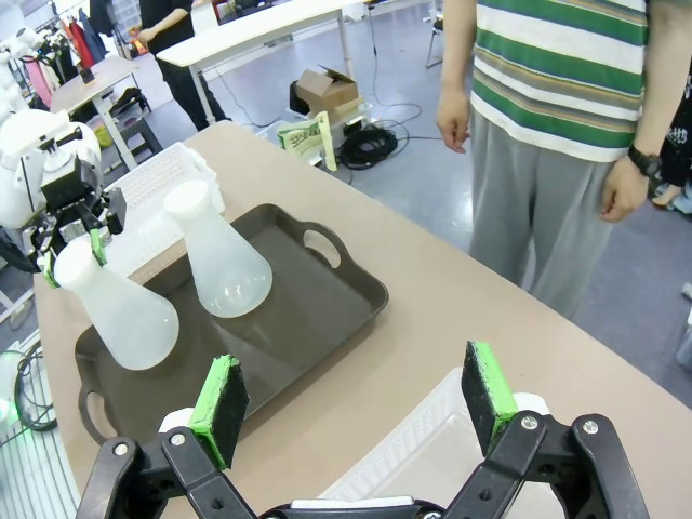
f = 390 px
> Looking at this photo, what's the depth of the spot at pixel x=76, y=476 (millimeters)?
approximately 371 mm
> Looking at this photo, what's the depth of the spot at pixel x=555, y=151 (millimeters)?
approximately 623 mm
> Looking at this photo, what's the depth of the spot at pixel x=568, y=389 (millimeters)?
approximately 360 mm
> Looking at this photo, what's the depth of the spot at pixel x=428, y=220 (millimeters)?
approximately 1828 mm
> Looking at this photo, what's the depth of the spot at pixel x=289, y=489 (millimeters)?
approximately 346 mm
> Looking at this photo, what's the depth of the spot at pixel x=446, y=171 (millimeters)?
approximately 2035 mm
